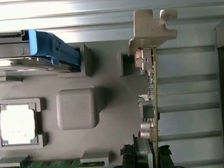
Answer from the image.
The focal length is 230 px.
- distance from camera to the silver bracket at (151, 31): 129 mm
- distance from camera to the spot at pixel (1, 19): 323 mm
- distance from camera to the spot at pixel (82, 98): 164 mm
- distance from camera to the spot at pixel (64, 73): 272 mm
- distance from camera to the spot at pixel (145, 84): 301 mm
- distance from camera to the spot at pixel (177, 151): 302 mm
